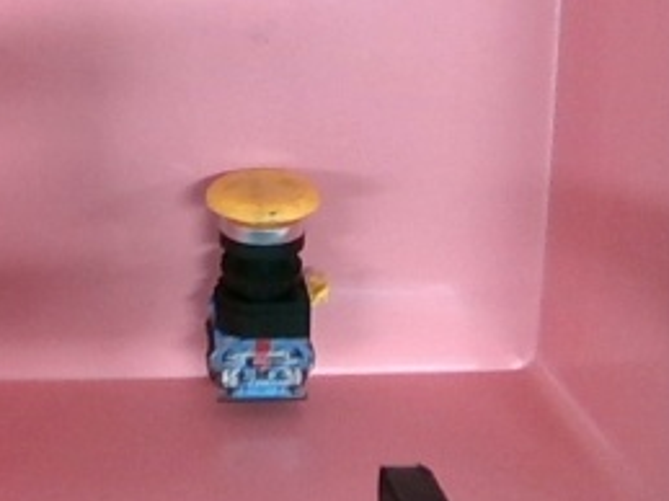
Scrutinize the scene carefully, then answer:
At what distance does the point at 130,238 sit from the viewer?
0.364m

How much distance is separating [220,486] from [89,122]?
131 mm

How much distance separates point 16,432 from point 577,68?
228mm

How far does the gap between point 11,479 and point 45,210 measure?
0.312ft

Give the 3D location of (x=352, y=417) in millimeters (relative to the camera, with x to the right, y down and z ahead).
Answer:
(5, 58, 368)

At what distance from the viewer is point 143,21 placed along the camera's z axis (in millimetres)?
337

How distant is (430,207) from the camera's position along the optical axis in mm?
378

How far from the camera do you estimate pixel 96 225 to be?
0.361 meters

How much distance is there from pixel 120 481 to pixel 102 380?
64 mm

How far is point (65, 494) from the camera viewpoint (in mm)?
314

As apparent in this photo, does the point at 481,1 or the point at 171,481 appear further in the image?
the point at 481,1

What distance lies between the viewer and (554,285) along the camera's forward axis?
1.260 feet

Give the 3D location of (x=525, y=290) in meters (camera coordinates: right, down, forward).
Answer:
(0.069, 0.014, 0.393)

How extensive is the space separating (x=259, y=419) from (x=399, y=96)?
0.124 metres

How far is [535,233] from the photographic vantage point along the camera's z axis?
386 mm

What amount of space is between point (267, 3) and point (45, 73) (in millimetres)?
82

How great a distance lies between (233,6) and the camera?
0.341m

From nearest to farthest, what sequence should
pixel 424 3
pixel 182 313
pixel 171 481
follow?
pixel 171 481 < pixel 424 3 < pixel 182 313

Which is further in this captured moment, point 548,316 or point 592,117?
point 548,316

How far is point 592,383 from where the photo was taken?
0.360m

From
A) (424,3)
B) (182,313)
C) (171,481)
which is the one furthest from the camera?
(182,313)

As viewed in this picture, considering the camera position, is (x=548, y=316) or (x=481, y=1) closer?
(x=481, y=1)

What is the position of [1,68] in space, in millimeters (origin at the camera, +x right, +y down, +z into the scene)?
(-116, -63, 335)
